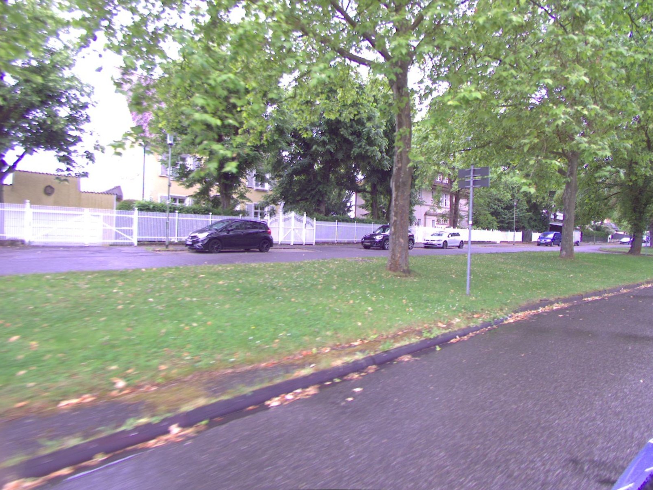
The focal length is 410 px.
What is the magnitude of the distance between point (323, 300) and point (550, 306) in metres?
5.74

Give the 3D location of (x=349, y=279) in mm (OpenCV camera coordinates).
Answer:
(565, 798, 9909)

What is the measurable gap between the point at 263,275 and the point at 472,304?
4.70 meters

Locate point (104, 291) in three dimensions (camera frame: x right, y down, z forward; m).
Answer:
(-3.78, 0.76, 7.03)

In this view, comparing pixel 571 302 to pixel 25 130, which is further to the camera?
pixel 25 130

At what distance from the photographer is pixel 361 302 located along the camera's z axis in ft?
24.9

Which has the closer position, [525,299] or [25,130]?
[525,299]

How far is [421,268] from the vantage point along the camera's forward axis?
12459 millimetres

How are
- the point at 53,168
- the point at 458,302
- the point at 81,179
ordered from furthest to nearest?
the point at 81,179, the point at 53,168, the point at 458,302

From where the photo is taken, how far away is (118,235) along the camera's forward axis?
1968cm

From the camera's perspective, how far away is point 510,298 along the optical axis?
904 centimetres

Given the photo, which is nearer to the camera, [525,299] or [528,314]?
[528,314]

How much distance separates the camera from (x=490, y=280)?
11.7 meters

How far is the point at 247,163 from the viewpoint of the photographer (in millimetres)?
24495

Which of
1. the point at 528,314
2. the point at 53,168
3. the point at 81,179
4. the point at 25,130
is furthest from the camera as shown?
the point at 81,179

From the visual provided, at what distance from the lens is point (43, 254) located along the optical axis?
44.6 feet

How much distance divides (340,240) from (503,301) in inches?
860

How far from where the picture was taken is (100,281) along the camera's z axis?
7965 mm

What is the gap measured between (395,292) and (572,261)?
46.6ft

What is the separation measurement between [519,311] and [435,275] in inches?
128

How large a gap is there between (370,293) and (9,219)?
21.0m

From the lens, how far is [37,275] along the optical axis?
8150mm

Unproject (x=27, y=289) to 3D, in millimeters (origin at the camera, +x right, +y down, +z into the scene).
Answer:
(-5003, 715, 6923)
